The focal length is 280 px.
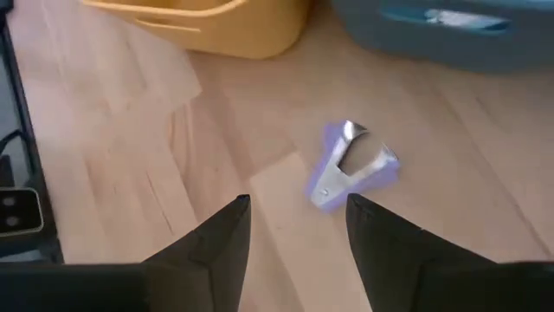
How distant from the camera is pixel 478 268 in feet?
0.148

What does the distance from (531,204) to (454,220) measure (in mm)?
36

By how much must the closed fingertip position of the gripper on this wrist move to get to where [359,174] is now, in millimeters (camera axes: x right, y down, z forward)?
(38, -9, 48)

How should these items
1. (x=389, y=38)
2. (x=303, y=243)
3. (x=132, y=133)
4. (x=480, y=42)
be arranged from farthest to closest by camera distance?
1. (x=132, y=133)
2. (x=303, y=243)
3. (x=389, y=38)
4. (x=480, y=42)

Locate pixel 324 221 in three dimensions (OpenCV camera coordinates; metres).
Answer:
(0.031, 0.040, 0.176)

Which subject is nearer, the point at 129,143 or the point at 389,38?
the point at 389,38

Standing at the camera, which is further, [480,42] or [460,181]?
[460,181]

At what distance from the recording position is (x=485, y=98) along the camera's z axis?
15.3 cm

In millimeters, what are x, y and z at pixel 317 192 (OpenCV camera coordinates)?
(26, 21, 169)

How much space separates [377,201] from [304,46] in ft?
0.373

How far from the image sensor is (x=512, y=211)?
0.472 ft

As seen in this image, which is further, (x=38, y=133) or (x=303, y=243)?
(x=38, y=133)

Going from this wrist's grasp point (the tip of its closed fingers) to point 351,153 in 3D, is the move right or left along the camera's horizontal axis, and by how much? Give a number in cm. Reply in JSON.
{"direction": "right", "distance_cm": 3.7}

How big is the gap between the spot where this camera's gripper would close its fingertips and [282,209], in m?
0.080

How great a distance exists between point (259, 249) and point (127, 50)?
21.1cm

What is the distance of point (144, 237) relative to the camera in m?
0.225

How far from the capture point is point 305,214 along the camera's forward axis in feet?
0.595

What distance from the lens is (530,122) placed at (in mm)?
145

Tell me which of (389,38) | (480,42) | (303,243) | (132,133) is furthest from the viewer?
(132,133)

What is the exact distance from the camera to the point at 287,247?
18.3cm

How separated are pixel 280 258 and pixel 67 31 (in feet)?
1.017

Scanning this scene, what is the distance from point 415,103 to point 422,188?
1.97 inches

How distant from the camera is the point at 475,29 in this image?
0.105 m

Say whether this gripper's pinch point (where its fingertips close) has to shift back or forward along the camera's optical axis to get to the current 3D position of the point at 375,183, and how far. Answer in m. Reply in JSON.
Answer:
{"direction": "forward", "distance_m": 0.049}

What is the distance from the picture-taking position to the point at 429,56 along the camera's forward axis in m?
0.150

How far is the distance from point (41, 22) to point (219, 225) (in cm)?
36.8

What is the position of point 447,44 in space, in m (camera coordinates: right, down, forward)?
(0.079, -0.052, 0.126)
